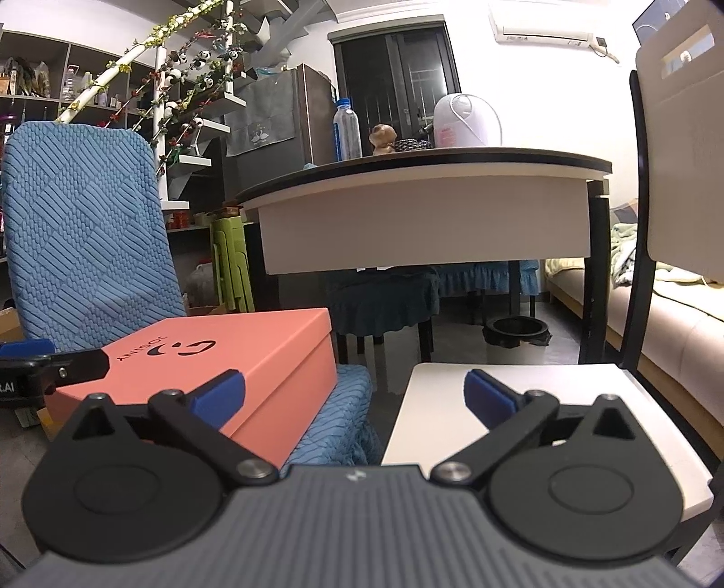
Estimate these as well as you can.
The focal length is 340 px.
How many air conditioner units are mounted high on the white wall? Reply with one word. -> One
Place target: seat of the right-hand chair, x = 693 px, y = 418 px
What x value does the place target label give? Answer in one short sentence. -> The label gives an x value of 693 px.
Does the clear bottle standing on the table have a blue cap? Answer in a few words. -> Yes, it has a blue cap.
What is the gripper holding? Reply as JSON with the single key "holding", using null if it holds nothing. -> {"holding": null}
What's the length of the vector from the white chair seat at (596,383) to the blue chair at (86,235), in centimeters? -> 82.2
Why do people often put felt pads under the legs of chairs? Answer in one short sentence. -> Felt pads keep chair legs from scratching the floor.
Measure the surface at (516,326) to the surface at (614,322), straight line. Give it in centimeters. -> 42.6
Please report the distance between the lens and the blue chair at (86,235). Give it in centimeters. -> 41.6
